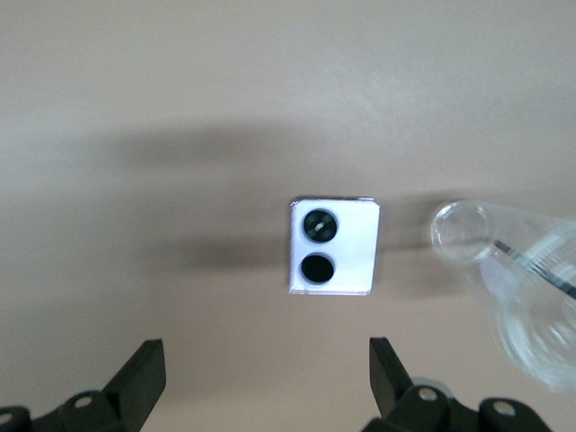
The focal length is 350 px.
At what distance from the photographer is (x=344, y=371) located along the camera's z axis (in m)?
0.360

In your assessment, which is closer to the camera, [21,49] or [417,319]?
[21,49]

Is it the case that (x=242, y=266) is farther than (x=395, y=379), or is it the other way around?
(x=242, y=266)

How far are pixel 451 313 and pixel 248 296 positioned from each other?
20.2 centimetres

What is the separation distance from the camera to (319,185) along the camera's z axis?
1.020 feet

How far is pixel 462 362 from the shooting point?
360mm

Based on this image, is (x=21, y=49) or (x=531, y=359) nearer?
(x=531, y=359)

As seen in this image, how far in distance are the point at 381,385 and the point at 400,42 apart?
26.2 centimetres

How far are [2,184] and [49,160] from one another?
0.050 m

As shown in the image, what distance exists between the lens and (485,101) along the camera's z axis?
29.4 centimetres

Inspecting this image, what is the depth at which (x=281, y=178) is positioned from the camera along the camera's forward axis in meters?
0.309

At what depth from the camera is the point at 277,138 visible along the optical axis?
300 millimetres

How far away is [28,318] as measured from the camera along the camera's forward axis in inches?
13.34

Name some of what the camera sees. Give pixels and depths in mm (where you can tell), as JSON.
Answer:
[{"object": "clear glass flask", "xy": [522, 288]}, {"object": "phone", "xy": [333, 246], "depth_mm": 317}]

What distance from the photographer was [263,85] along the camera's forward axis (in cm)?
28.9

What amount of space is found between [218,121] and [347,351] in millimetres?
256

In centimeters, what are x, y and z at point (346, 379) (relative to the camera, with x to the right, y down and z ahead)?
(5.8, 16.9, 36.2)

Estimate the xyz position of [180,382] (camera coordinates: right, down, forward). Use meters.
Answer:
(-0.114, 0.172, 0.360)
